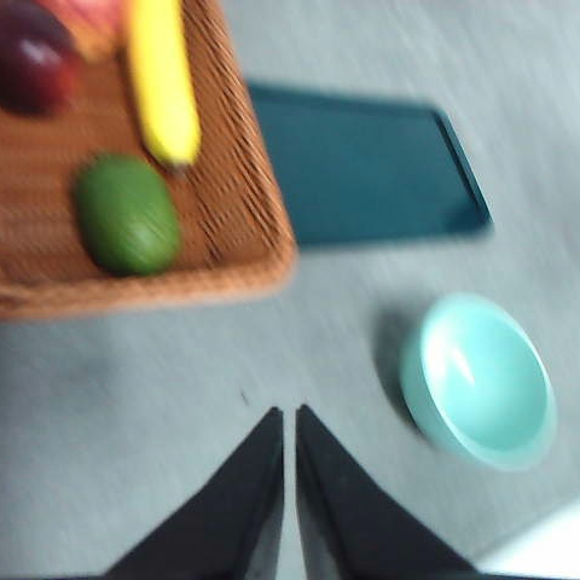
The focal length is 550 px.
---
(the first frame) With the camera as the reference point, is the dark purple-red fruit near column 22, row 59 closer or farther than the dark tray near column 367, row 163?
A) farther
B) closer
B

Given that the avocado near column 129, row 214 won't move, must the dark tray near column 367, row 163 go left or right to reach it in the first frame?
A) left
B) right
A

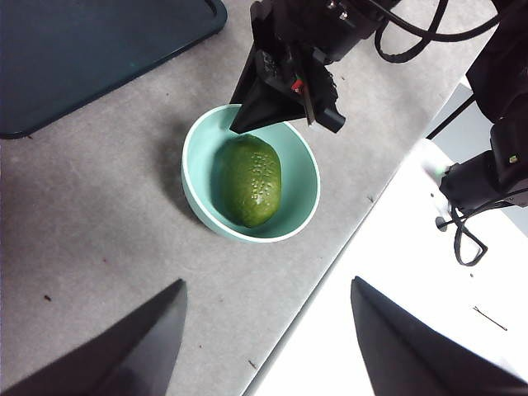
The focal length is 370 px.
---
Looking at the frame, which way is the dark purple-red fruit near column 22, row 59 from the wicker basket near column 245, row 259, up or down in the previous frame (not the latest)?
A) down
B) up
B

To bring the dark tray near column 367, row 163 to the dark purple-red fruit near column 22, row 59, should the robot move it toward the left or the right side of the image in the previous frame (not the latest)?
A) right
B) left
B

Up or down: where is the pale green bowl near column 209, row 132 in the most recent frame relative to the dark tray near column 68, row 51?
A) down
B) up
A

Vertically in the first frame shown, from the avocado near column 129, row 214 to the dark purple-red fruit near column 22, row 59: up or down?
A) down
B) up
B

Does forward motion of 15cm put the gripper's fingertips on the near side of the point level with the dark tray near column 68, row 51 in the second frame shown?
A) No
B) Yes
B

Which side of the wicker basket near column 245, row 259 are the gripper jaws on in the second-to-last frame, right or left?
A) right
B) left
A

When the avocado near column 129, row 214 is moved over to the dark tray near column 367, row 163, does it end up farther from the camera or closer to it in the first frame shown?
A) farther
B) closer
A

